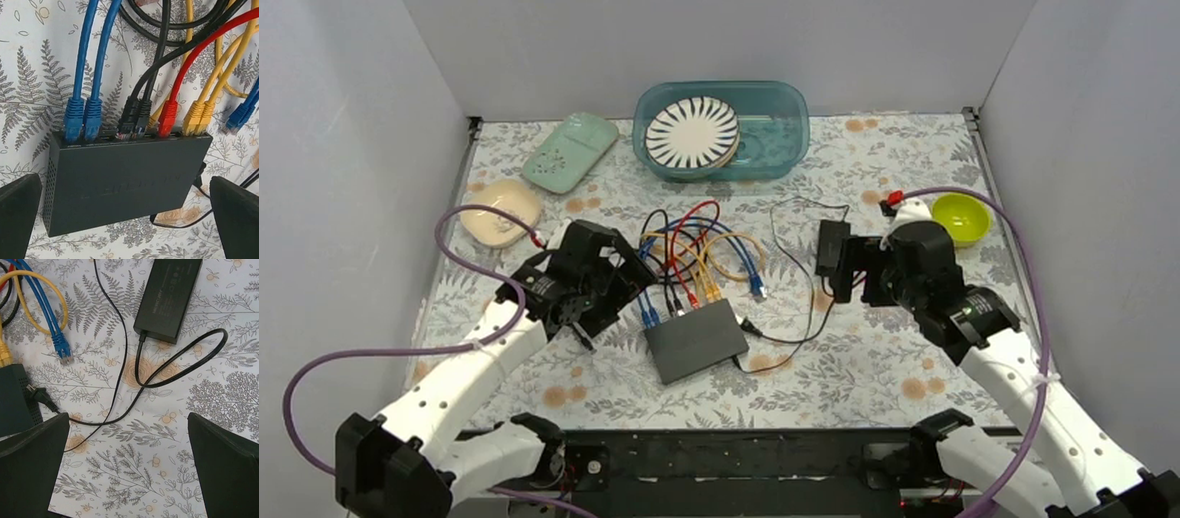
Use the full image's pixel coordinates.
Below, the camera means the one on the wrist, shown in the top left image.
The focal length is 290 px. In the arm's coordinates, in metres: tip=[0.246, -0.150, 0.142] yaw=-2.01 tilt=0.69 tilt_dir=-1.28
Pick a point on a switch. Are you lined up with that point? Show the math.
Switch: pixel (122, 181)
Spot straight below the gripper: (59, 125)
Error right in the picture ≈ 0.051 m
Error up in the picture ≈ -0.064 m
Picture right, in the arm's axes = (cos(yaw), sin(yaw)) = (cos(-2.01), sin(-2.01)) = (-0.425, -0.905)
Picture up, in the arm's axes = (-sin(yaw), cos(yaw)) = (0.905, -0.425)
Move = error right * picture right + error up * picture up = 0.051 * (-0.425, -0.905) + (-0.064) * (0.905, -0.425) = (-0.080, -0.019) m
Target = tip + move = (0.246, -0.150) + (-0.080, -0.019) = (0.166, -0.169) m
Length of the move = sqrt((-0.080)^2 + (-0.019)^2) = 0.082 m
Lined up (within 0.02 m)? 0.082 >= 0.02, so no
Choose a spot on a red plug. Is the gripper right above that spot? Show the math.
Red plug: pixel (167, 119)
Spot straight below the gripper: (59, 125)
Error right in the picture ≈ 0.096 m
Error up in the picture ≈ -0.010 m (as if seen from straight overhead; perspective puts the point's pixel above the landing spot)
Picture right, in the arm's axes = (cos(yaw), sin(yaw)) = (cos(-2.01), sin(-2.01)) = (-0.425, -0.905)
Picture up, in the arm's axes = (-sin(yaw), cos(yaw)) = (0.905, -0.425)
Move = error right * picture right + error up * picture up = 0.096 * (-0.425, -0.905) + (-0.010) * (0.905, -0.425) = (-0.050, -0.083) m
Target = tip + move = (0.246, -0.150) + (-0.050, -0.083) = (0.196, -0.233) m
Length of the move = sqrt((-0.050)^2 + (-0.083)^2) = 0.097 m
Lined up (within 0.02 m)? 0.097 >= 0.02, so no
